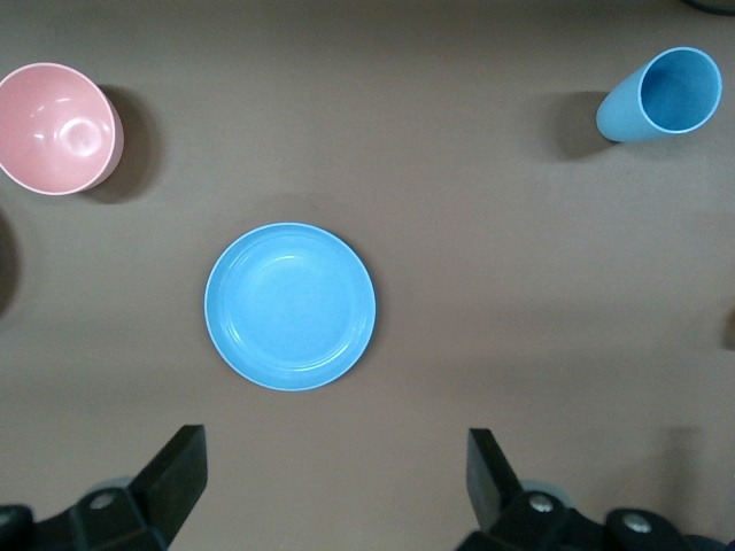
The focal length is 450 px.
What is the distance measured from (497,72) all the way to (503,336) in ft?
1.025

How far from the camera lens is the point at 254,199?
0.529 metres

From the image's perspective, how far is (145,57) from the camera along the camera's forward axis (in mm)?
511

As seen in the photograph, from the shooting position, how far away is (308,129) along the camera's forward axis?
51.9 cm

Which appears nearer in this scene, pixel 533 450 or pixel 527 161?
pixel 527 161

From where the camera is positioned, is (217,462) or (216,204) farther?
(217,462)

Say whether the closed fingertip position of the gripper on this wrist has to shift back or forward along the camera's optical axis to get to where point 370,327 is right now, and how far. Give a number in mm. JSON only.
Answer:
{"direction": "forward", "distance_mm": 362}

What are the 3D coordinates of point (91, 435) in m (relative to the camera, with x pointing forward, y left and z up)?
(0.561, 0.356, -0.202)

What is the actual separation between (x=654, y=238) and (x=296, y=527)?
57.6 centimetres

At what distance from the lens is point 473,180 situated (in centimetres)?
52.5

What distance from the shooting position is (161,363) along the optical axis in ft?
1.807

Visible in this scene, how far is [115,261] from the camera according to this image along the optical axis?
537mm

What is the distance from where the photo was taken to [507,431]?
558mm

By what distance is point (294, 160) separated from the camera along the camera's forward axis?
1.718ft

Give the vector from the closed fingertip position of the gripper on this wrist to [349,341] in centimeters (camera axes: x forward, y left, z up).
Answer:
(37.3, 1.4, -1.8)

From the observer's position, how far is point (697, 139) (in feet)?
1.705

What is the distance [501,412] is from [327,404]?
217 mm

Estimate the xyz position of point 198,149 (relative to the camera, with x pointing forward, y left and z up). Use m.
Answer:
(0.522, 0.203, 0.151)

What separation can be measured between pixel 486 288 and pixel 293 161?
276 millimetres

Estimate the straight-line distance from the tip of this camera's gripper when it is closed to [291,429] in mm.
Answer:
427

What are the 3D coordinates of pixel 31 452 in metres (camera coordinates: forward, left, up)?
(0.563, 0.433, -0.225)

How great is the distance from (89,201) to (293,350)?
0.304 metres

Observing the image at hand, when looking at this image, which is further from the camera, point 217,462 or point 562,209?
point 217,462

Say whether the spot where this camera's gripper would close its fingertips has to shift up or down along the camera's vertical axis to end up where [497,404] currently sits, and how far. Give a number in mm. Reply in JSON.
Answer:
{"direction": "down", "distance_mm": 100}

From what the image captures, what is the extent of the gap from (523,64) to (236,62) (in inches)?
13.09
